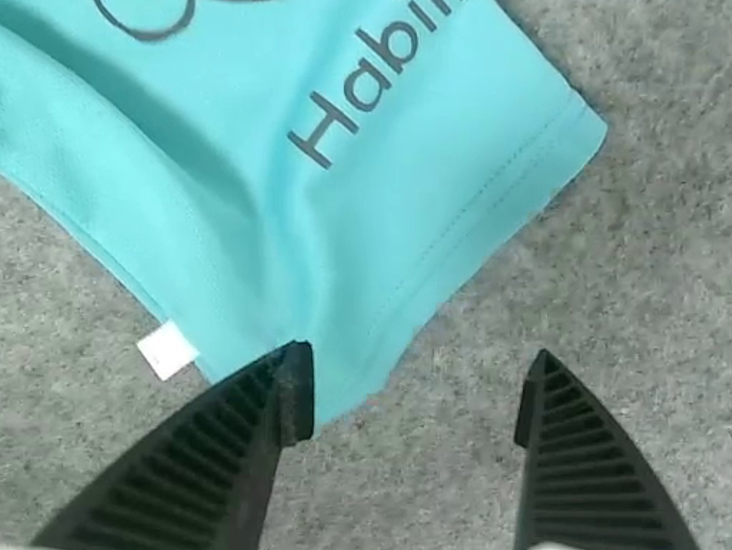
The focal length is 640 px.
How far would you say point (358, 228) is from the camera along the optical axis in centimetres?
21.9

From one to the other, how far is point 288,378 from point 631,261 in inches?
6.36

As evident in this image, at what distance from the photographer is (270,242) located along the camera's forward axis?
0.711 ft

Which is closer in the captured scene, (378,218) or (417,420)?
(378,218)

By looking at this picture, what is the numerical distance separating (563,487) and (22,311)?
0.19 m

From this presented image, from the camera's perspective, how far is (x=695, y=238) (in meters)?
0.24

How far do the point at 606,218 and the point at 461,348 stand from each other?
2.72 inches

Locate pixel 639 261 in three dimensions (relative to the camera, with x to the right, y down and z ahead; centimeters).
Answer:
(9.9, -0.5, 23.6)

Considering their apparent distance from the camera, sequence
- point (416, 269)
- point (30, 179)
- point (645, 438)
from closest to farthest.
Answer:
point (30, 179) < point (416, 269) < point (645, 438)

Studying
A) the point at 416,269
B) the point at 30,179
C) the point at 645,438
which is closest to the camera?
the point at 30,179

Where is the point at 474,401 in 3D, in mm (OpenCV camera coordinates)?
(41, 48, 245)

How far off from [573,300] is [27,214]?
0.19m

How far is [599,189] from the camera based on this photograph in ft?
0.74

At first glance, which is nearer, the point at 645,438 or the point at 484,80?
the point at 484,80

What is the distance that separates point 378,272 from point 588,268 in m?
0.08

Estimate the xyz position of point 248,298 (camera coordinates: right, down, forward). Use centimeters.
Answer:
(-4.0, 0.8, 22.1)

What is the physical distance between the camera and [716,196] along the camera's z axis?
233 mm

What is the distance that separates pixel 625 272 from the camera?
0.777ft

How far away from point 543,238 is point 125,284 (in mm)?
144

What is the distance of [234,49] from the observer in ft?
0.65

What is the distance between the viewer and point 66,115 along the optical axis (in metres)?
0.20

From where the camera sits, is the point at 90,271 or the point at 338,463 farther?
the point at 338,463

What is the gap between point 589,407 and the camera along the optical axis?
0.358 feet
